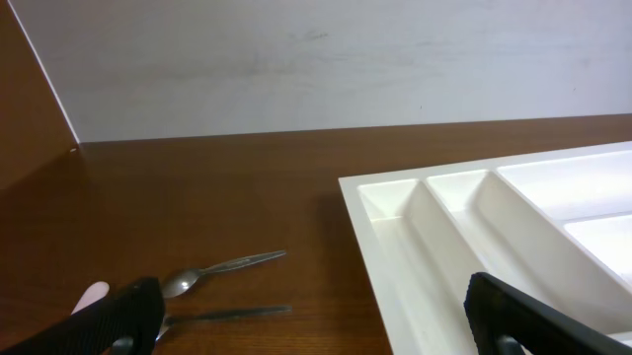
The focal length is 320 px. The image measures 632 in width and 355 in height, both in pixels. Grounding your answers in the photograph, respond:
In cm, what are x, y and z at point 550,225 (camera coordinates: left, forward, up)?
(-20.8, 28.3, -4.2)

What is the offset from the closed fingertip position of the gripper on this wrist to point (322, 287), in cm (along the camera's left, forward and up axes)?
(-0.6, 20.9, -7.0)

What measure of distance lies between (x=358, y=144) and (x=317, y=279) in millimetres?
302

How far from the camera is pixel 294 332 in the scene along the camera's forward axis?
0.874 feet

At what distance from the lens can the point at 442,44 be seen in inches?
21.14

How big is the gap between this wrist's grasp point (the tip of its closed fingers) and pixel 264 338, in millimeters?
200

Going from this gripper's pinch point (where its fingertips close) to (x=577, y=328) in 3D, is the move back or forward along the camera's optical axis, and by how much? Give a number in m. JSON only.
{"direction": "back", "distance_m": 0.034}

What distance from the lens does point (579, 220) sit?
1.017ft

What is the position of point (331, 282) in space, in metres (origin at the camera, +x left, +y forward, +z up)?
(-0.014, 0.308, -0.100)

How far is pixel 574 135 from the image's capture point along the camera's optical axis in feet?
1.718

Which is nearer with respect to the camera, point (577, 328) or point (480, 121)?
point (577, 328)

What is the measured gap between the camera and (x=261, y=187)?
0.465m

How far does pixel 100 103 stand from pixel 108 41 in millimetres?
125

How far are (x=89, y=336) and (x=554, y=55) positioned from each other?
0.692 metres

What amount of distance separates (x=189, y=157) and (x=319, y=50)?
29.7cm

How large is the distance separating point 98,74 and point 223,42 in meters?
0.257

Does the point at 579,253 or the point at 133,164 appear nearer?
the point at 579,253

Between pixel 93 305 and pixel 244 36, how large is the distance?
0.554 metres

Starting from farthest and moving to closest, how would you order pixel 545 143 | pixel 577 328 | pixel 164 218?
1. pixel 545 143
2. pixel 164 218
3. pixel 577 328

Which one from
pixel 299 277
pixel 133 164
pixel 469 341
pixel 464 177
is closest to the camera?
pixel 469 341

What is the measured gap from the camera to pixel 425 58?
55.0 centimetres

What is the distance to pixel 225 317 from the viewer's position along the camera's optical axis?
285 millimetres

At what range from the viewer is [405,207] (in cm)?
37.3

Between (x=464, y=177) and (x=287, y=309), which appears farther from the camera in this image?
(x=464, y=177)

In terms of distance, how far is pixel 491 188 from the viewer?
0.362 m

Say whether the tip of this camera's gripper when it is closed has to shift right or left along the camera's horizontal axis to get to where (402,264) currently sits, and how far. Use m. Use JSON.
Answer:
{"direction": "right", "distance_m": 0.086}

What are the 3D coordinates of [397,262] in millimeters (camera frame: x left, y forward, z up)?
(-81, 321, -85)
